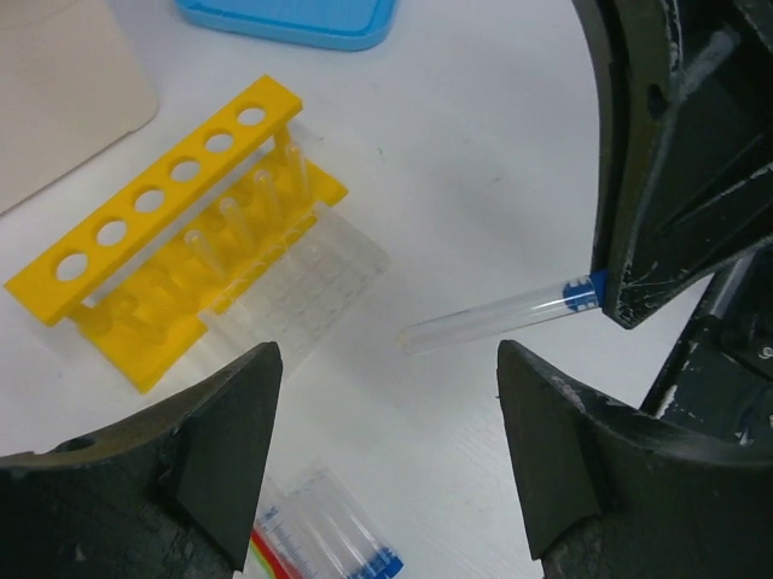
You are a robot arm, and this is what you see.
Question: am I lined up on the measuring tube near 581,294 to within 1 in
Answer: Nope.

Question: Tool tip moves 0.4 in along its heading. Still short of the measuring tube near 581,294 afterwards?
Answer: Yep.

